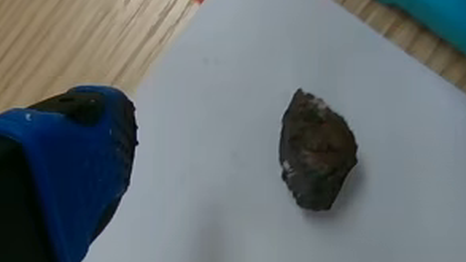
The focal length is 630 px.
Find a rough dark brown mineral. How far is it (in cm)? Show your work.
Position in the image: (318, 140)
Edges: (290, 189), (334, 112)
Size in pixels = √((334 - 290)² + (189 - 112)²) = 89 px
Physical size ≈ 2.1 cm
Depth = focal length × physical size / size in pixels = 630 × 2.1 / 89 = 14.9 cm
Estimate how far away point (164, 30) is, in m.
0.165
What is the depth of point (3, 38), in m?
0.165
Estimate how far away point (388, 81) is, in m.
0.163
